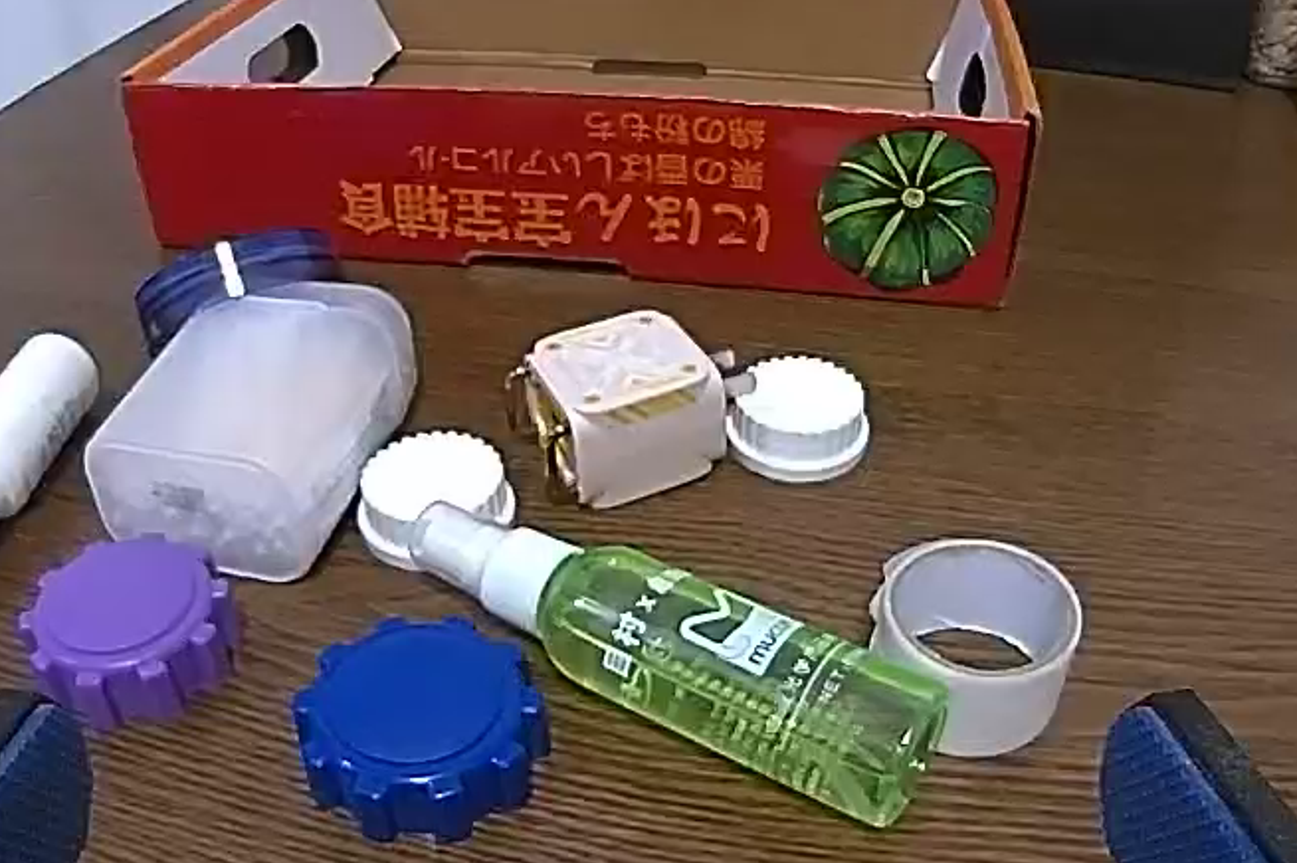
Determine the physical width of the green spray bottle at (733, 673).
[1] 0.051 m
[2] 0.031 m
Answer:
[2] 0.031 m
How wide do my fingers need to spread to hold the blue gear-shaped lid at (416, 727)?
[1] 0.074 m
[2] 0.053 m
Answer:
[2] 0.053 m
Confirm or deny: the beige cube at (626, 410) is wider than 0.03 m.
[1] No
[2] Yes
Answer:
[2] Yes
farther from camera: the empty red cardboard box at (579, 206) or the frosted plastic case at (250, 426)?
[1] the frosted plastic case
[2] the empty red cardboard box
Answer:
[2] the empty red cardboard box
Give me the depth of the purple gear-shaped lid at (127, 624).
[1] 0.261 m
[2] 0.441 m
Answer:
[1] 0.261 m
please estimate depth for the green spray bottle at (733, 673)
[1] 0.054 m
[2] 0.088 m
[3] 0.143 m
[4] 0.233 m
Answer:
[4] 0.233 m
